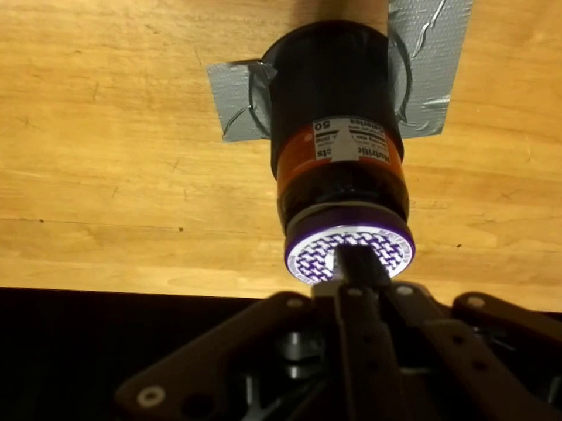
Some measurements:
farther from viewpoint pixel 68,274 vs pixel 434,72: pixel 68,274
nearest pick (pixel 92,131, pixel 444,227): pixel 92,131
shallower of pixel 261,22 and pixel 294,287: pixel 261,22
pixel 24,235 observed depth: 0.455 m
